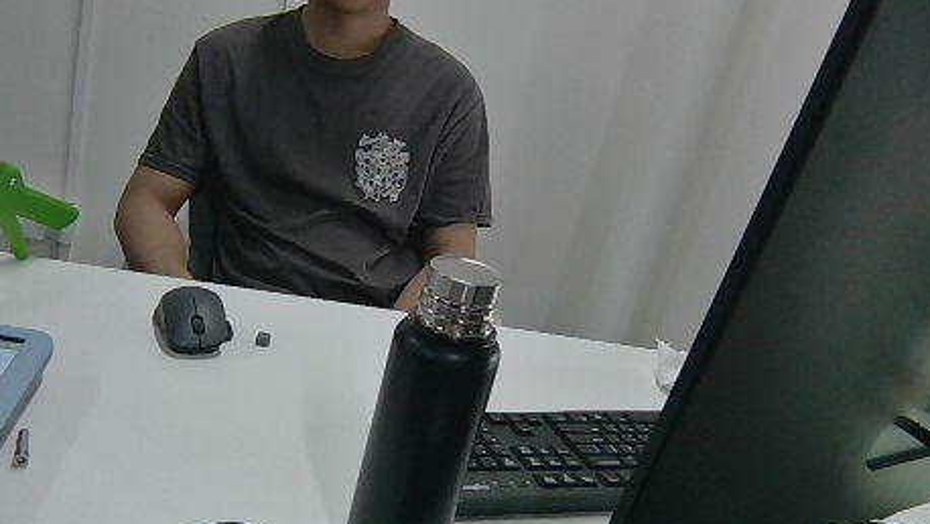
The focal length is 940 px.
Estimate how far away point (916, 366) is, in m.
0.52
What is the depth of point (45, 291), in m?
0.93
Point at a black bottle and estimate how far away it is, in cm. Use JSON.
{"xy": [443, 362], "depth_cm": 57.6}
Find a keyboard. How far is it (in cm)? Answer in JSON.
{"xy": [537, 464], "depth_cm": 80.5}
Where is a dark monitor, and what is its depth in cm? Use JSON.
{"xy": [902, 256], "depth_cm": 45.6}
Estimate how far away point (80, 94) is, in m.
2.08
